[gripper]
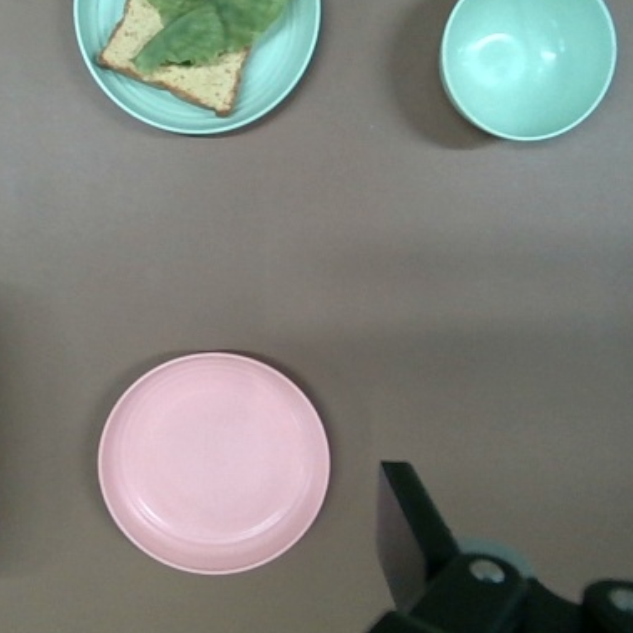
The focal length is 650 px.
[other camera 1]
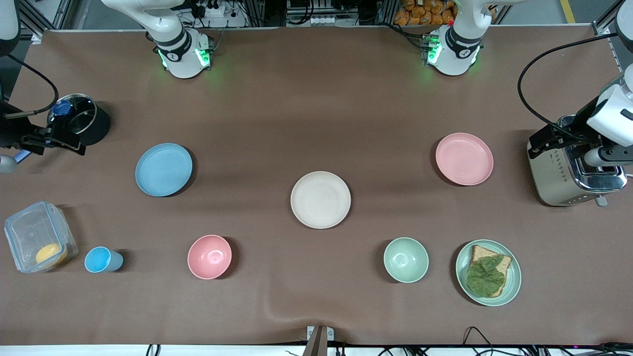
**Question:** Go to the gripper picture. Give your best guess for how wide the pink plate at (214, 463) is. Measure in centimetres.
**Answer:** 20.1

